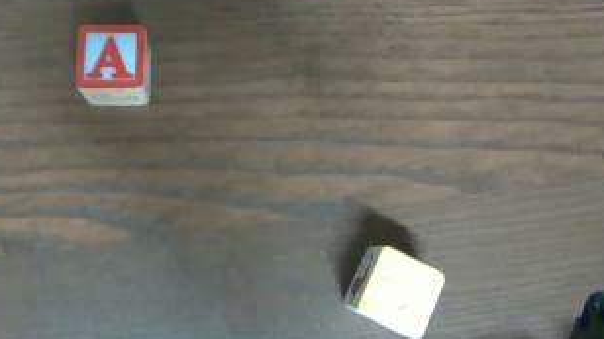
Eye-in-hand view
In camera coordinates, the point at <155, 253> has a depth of 11.7 inches.
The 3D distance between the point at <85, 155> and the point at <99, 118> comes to 0.8 inches.
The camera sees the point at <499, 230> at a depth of 12.8 inches.
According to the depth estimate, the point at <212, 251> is 11.9 inches from the camera.
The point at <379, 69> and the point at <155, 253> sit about 5.7 inches from each other.
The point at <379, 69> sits 12.9 inches from the camera.
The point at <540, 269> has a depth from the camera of 12.8 inches.
